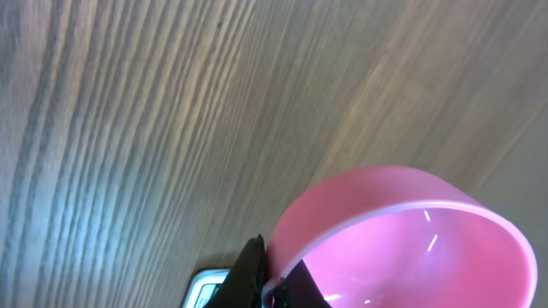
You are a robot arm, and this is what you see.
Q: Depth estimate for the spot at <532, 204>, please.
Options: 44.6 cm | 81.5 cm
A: 44.6 cm
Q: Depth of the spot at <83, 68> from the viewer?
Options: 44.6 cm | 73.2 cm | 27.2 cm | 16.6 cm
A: 16.6 cm
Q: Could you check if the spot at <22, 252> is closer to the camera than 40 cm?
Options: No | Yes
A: Yes
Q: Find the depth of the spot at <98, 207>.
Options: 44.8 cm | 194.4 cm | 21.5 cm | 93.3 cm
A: 21.5 cm
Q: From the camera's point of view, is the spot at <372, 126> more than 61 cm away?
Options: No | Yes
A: No
